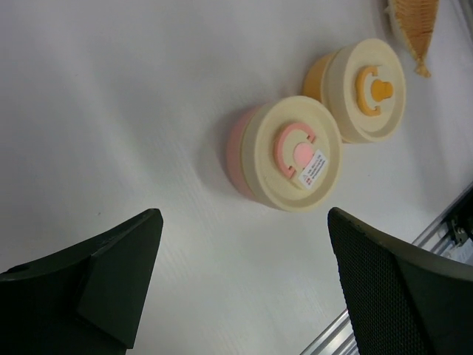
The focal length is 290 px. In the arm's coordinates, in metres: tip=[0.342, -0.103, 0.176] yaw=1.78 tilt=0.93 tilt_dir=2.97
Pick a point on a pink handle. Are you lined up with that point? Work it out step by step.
Pink handle: at (288, 170)
Going straight down, the gripper lands at: (174, 193)
Offset right in the image ≈ 0.098 m
Offset up in the image ≈ 0.021 m
Image right, in the arm's axes = (cos(yaw), sin(yaw)) = (cos(1.78), sin(1.78)) = (-0.208, 0.978)
Image up, in the arm's axes = (-sin(yaw), cos(yaw)) = (-0.978, -0.208)
Move = offset right × image right + offset up × image up = 0.098 × (-0.208, 0.978) + 0.021 × (-0.978, -0.208) = (-0.041, 0.091) m
Goal = tip + move = (0.342, -0.103) + (-0.041, 0.091) = (0.301, -0.012) m
Length of the move = √((-0.041)² + 0.091²) = 0.100 m
Lined up (within 0.02 m)? 0.100 ≥ 0.02, so no
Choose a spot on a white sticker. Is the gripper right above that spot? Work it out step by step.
White sticker: at (312, 171)
Going straight down, the gripper lands at: (174, 193)
Offset right in the image ≈ 0.128 m
Offset up in the image ≈ 0.020 m
Image right, in the arm's axes = (cos(yaw), sin(yaw)) = (cos(1.78), sin(1.78)) = (-0.208, 0.978)
Image up, in the arm's axes = (-sin(yaw), cos(yaw)) = (-0.978, -0.208)
Move = offset right × image right + offset up × image up = 0.128 × (-0.208, 0.978) + 0.020 × (-0.978, -0.208) = (-0.046, 0.121) m
Goal = tip + move = (0.342, -0.103) + (-0.046, 0.121) = (0.296, 0.018) m
Length of the move = √((-0.046)² + 0.121²) = 0.129 m
Lined up (within 0.02 m)? 0.129 ≥ 0.02, so no
